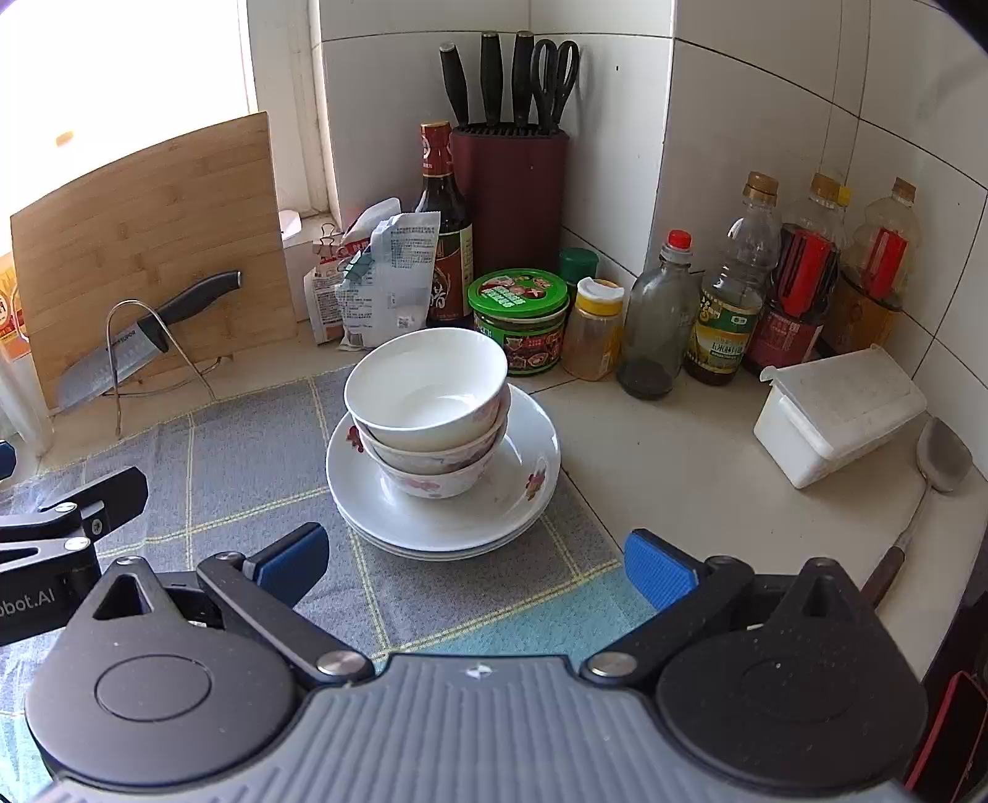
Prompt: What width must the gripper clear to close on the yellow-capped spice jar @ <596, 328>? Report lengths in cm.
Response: 5.6 cm

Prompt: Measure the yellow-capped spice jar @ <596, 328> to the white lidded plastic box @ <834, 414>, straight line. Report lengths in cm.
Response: 25.2 cm

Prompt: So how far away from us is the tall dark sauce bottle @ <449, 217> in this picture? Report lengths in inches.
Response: 17.5 in

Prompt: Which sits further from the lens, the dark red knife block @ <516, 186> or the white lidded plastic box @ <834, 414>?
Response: the dark red knife block

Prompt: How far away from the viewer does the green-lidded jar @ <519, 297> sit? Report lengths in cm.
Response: 44.6 cm

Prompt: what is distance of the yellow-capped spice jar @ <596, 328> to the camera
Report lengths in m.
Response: 0.439 m

